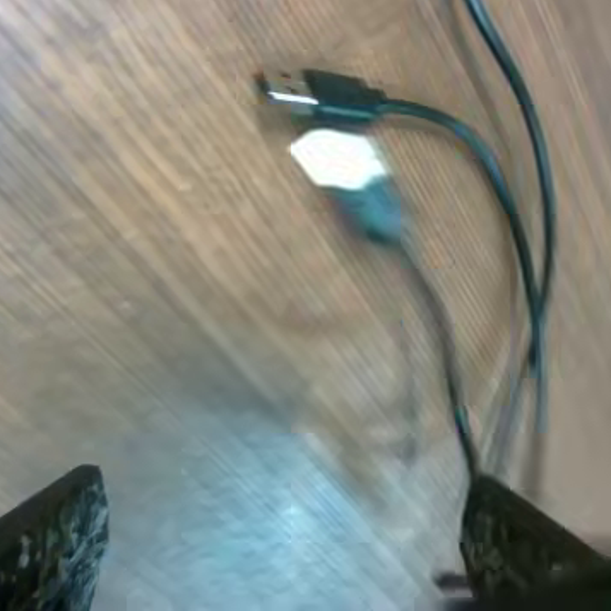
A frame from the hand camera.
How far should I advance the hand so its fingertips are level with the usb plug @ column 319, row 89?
Approximately 8.7 centimeters

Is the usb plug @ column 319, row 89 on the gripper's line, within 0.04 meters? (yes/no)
No

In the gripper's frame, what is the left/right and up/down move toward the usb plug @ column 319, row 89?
Right: 0.8 centimeters / up: 5.9 centimeters

